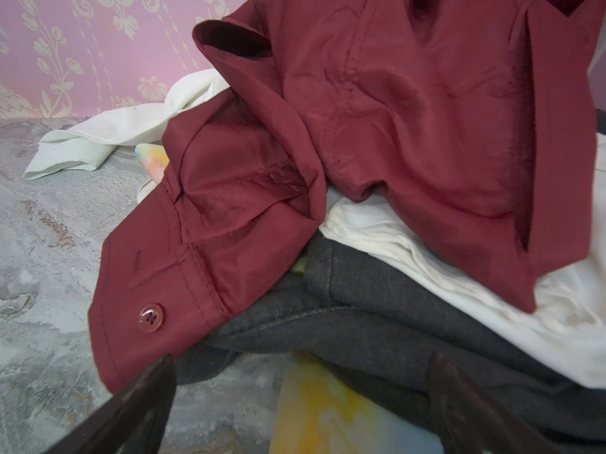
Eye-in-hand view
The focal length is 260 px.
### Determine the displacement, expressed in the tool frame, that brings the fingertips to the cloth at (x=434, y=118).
71 mm right, 72 mm up and 76 mm forward

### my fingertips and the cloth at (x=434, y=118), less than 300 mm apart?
Yes

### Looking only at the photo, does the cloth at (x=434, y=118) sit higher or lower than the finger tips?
Higher

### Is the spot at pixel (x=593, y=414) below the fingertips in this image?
Yes

